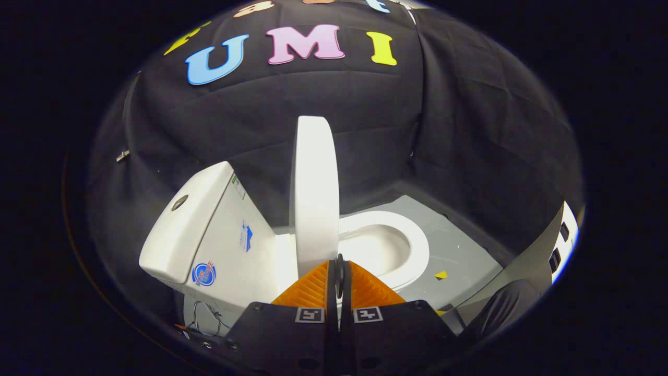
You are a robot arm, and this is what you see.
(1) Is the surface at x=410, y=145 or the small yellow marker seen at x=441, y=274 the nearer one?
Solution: small yellow marker seen at x=441, y=274
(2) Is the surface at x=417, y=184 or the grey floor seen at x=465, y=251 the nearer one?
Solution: grey floor seen at x=465, y=251
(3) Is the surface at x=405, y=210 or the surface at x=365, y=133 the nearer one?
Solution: surface at x=365, y=133
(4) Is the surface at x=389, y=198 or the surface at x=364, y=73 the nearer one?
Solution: surface at x=364, y=73
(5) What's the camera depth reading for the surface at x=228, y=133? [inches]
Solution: 22.3
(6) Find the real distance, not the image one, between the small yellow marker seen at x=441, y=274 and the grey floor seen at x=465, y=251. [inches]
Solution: 10.6
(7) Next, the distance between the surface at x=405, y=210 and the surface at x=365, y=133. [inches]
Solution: 26.5
